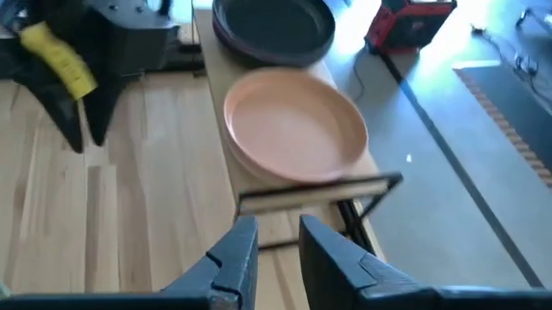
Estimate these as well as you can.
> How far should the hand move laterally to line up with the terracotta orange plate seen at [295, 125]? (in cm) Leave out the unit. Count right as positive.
+5.1
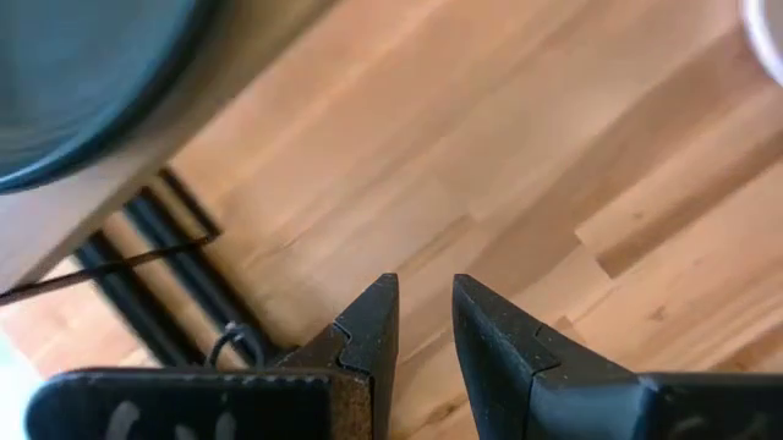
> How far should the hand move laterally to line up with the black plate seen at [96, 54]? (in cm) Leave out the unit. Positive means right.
-12.0
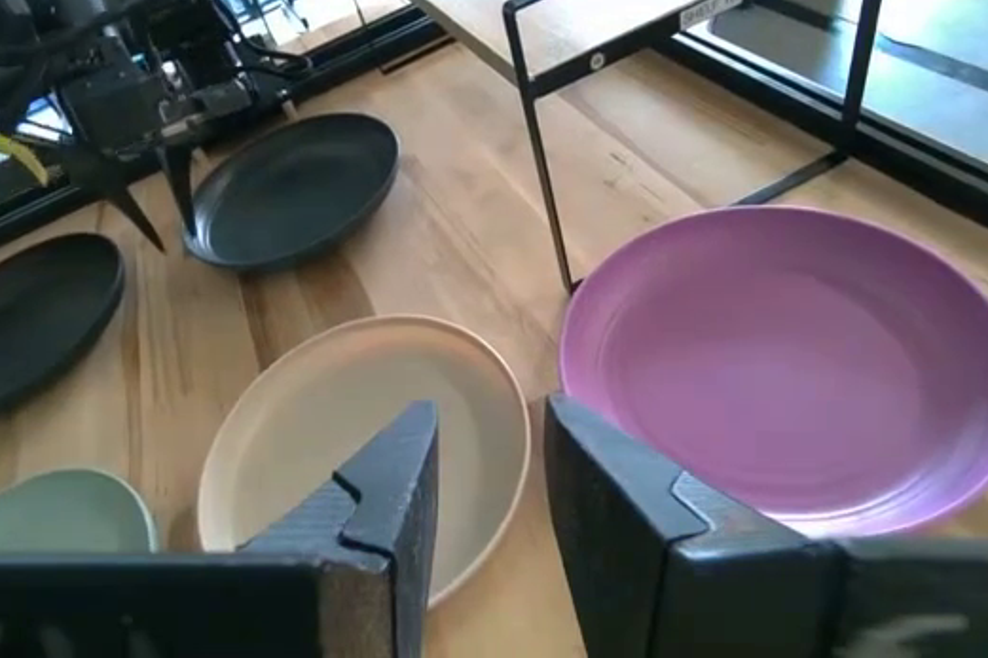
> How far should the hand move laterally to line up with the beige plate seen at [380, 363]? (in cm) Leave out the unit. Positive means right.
-4.4
